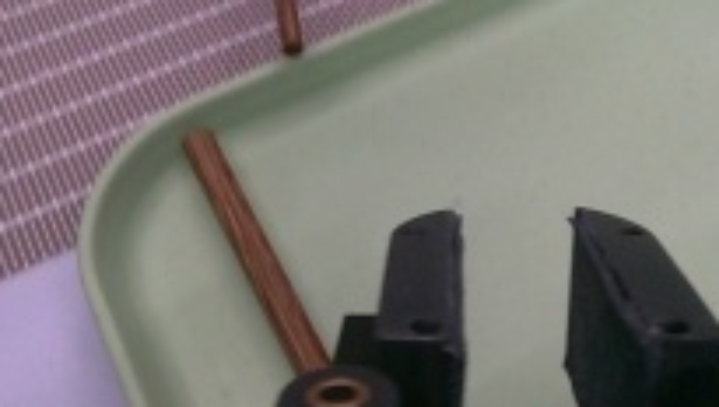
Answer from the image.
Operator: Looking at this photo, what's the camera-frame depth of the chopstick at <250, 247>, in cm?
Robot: 15.6 cm
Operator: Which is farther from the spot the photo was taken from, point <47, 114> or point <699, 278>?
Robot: point <47, 114>
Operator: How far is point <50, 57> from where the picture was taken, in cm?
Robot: 19.3 cm
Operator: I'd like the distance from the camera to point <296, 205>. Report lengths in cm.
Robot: 16.4 cm
